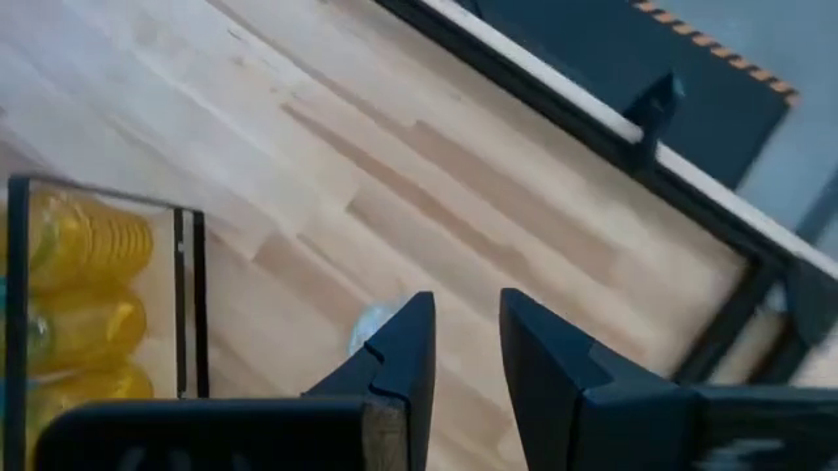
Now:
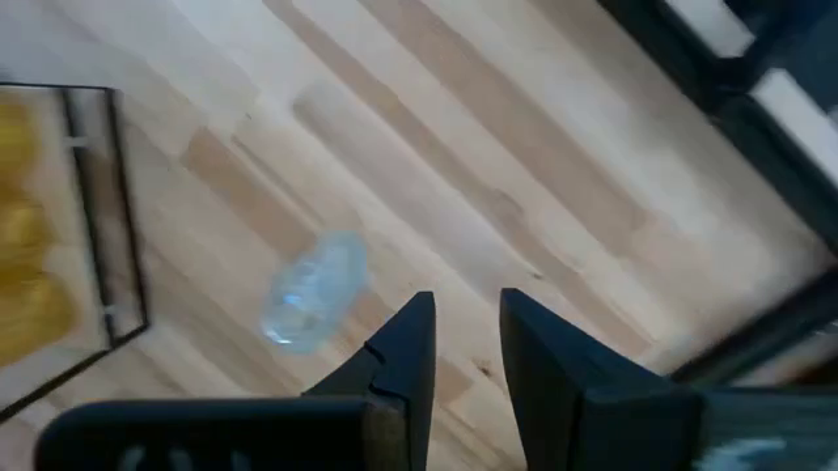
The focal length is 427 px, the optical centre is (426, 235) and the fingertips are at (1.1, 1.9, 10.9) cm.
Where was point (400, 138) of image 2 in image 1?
[430, 220]
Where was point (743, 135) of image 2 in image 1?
[661, 188]
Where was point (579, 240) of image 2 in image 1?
[572, 276]
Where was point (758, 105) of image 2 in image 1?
[666, 169]
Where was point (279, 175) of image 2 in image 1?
[337, 261]
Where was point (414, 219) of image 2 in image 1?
[447, 279]
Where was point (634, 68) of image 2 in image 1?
[575, 152]
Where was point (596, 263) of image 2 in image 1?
[589, 292]
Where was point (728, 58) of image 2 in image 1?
[635, 143]
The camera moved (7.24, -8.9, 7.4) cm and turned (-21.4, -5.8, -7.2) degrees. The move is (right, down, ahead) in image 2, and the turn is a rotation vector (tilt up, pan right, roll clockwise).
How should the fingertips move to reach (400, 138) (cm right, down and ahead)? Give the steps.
Same point in image 1: (430, 220)
Lens distortion: small
Without the rotation = (430, 220) rotated by (21.4, 5.8, 7.2) degrees = (489, 53)
Disparity in x = 489 − 400 = 89 px
Pixels from centre = 489 − 426 = 63 px
Depth = (focal length × move right − pixels from centre × move ahead) / disparity = (427 × 7.24 − 63 × 7.4) / 89 = (3091.48 − 466.2) / 89 = 2625.28 / 89 = 29.5 cm
Right of the camera = (x − centre x) × depth / focal length = (400 − 426) × 29.5 / 427 = -1.8 cm
Down from the camera = (y − centre y) × depth / focal length = (138 − 235) × 29.5 / 427 = -6.7 cm
Offset = (right, down, depth) − fingertips = (-1.8, -6.7, 29.5) − (1.1, 1.9, 10.9) = (-2.9, -8.6, 18.6) cm
Between the fingers? no
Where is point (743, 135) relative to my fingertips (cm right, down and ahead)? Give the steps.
Same point in image 1: (661, 188)
Lens distortion: small
Without the rotation = (661, 188) rotated by (21.4, 5.8, 7.2) degrees = (768, 42)
Disparity in y = 42 − 135 = -93 px
Pixels from centre = 42 − 235 = -193 px
Depth = (focal length × move down − pixels from centre × move ahead) / disparity = (427 × (-8.9) − (-193) × 7.4) / (-93) = (-3800.3 − (-1428.2)) / (-93) = -2372.1 / (-93) = 25.5 cm
Right of the camera ≈ 19.1 cm
Down from the camera ≈ -6.1 cm
Offset = (right, down, depth) − fingertips = (19.1, -6.1, 25.5) − (1.1, 1.9, 10.9) = (18.0, -8.0, 14.6) cm
Between the fingers? no
